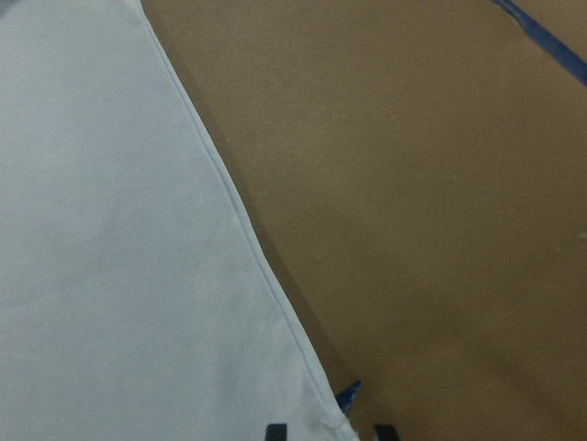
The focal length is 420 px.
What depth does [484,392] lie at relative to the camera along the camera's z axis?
0.169m

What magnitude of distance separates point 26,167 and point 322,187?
0.566 feet

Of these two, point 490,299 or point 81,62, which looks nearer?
point 490,299

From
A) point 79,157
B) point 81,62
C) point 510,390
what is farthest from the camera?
point 81,62

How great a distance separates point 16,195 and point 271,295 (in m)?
0.160

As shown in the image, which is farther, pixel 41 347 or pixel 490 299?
pixel 41 347

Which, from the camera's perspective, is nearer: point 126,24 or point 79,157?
point 79,157

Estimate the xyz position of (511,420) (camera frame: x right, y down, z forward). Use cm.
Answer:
(8.4, 7.8, 16.4)

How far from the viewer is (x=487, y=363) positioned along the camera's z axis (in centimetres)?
17.2

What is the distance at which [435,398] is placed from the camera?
0.559 feet

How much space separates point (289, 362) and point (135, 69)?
196 millimetres

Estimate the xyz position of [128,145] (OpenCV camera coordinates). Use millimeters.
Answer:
(-93, -41, 239)

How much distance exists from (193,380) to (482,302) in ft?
0.425

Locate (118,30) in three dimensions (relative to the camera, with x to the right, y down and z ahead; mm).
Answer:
(-114, -122, 275)

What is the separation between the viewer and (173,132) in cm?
23.7

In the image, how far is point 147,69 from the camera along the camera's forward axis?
10.16 inches

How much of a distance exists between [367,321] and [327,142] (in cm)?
9.3

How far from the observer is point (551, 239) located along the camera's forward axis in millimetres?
186

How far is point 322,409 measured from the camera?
6.76 inches

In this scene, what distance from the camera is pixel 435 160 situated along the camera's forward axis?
0.684 feet

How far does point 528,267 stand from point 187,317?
0.504 feet

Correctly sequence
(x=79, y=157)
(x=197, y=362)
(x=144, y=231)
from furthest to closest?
(x=79, y=157), (x=144, y=231), (x=197, y=362)

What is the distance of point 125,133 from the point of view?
0.795 feet
